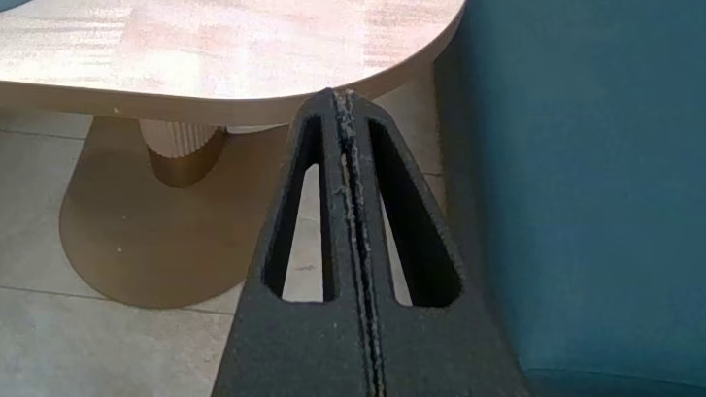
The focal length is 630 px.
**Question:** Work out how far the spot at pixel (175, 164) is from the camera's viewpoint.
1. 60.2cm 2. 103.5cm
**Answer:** 2.

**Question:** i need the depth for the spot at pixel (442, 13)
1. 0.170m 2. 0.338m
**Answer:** 2.

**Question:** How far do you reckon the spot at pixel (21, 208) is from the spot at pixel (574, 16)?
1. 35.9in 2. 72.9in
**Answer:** 1.

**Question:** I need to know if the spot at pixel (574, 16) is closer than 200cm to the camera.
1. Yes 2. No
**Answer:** 1.

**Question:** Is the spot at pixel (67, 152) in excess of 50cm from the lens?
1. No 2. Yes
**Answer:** 2.

